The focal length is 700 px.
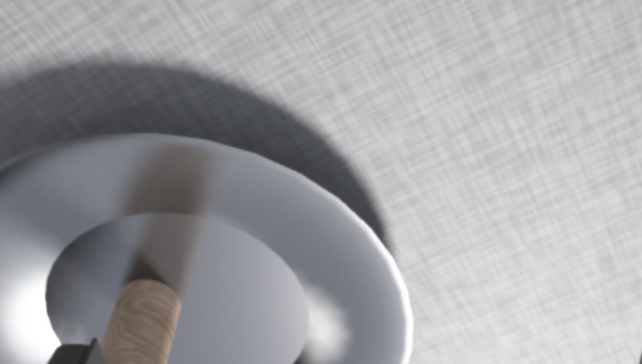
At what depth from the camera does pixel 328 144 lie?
23.2 centimetres

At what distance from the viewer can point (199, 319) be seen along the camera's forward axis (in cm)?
27.1

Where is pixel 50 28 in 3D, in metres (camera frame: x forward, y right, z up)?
(0.211, -0.080, 0.046)

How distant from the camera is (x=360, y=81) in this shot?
219mm

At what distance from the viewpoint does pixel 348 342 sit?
10.54 inches

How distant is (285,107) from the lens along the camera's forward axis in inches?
8.84

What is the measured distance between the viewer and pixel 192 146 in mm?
214

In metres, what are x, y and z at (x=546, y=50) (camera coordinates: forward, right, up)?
(0.212, 0.069, 0.040)

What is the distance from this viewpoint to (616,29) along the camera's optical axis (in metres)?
0.208

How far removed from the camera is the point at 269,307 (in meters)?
0.267

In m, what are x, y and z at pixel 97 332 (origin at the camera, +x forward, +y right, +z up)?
(0.275, -0.087, -0.059)

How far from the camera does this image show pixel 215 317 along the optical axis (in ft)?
0.886

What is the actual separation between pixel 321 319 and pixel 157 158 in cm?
9.2
